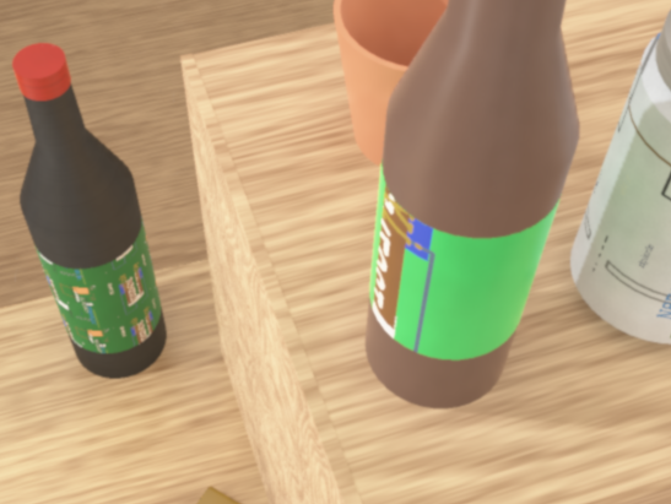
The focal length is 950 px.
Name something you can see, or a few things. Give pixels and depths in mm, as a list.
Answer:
- bottle (479, 144): 276 mm

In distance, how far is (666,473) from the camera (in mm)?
381

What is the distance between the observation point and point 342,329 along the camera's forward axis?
0.42 meters

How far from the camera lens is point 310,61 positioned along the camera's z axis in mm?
517

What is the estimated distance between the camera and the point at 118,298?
0.67 meters

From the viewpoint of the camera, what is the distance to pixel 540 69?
0.871 feet

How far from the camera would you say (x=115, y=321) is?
2.257 feet

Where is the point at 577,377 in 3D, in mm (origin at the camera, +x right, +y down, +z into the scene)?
(100, 52, 406)

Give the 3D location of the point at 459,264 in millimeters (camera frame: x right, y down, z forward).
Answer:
(40, 4, 314)

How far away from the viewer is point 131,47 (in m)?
2.11

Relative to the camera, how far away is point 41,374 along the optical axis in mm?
751
